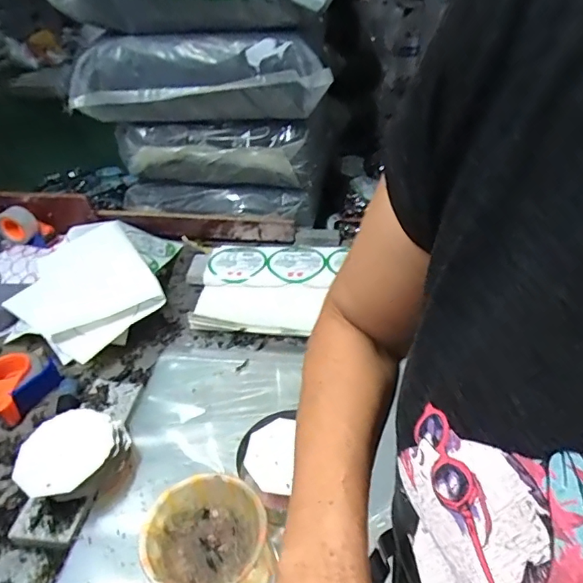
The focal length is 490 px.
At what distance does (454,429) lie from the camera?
0.798 ft

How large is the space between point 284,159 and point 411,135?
1.171 m

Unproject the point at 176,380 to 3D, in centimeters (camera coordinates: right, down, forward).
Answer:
(-24.8, 19.3, 105.2)

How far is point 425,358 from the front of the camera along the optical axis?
0.267 metres

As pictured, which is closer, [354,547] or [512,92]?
[512,92]

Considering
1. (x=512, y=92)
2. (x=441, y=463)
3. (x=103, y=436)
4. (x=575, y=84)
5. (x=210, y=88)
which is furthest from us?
(x=210, y=88)

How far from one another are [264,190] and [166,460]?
0.856 m

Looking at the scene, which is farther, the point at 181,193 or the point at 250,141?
the point at 181,193

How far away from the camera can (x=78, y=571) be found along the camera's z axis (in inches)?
29.46

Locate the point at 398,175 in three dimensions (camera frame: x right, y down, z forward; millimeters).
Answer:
(64, -69, 291)

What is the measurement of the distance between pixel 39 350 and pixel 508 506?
117.3 centimetres

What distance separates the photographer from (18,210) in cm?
152.0

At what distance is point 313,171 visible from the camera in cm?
150.2

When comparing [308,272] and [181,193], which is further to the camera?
[181,193]

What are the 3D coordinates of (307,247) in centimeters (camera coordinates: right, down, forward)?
(4.8, -12.7, 141.5)

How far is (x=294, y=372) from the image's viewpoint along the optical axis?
1072 millimetres

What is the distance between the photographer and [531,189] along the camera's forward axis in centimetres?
20.2

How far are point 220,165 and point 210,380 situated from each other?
2.129 ft

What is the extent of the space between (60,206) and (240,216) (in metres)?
0.599

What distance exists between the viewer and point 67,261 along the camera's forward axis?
149.9 cm

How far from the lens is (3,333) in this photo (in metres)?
1.215

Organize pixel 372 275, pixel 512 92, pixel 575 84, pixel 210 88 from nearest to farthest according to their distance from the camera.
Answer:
pixel 575 84 < pixel 512 92 < pixel 372 275 < pixel 210 88

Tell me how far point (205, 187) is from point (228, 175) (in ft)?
0.346
